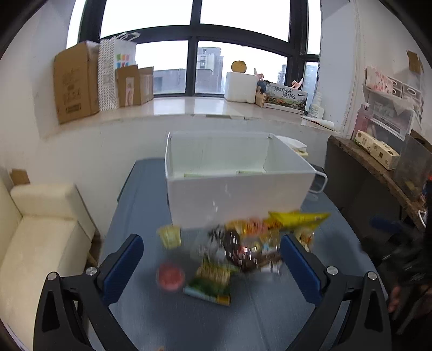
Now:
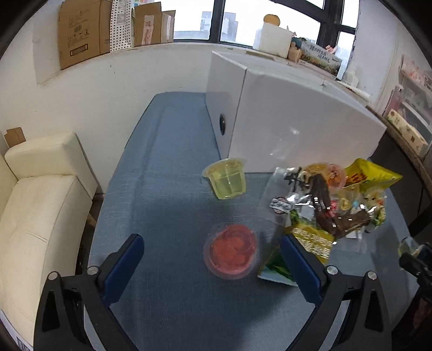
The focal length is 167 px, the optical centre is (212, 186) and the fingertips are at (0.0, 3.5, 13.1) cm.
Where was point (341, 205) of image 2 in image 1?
[254, 248]
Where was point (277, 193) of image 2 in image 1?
[201, 244]
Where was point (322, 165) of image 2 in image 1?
[241, 220]
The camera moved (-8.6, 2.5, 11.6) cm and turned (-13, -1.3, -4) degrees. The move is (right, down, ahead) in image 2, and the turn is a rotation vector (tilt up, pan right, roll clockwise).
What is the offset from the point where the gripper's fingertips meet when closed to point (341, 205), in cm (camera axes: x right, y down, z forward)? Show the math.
Same point in image 1: (254, 248)
Lens distortion: too large to triangulate
Estimated depth ≈ 14.9 cm
Right of the camera ≈ 14.9 cm
Down from the camera ≈ 2.2 cm
Offset = (right, down, depth) − fingertips = (14.9, 2.2, 14.9) − (0.0, 3.5, 13.1) = (14.9, -1.3, 1.8) cm
Between the fingers? no
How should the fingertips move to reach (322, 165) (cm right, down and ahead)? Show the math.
Same point in image 1: (241, 220)
Lens distortion: too large to triangulate
Estimated depth ≈ 17.9 cm
Right of the camera ≈ 14.1 cm
Down from the camera ≈ -2.8 cm
Offset = (right, down, depth) − fingertips = (14.1, -2.8, 17.9) − (0.0, 3.5, 13.1) = (14.1, -6.3, 4.8) cm
Between the fingers? no
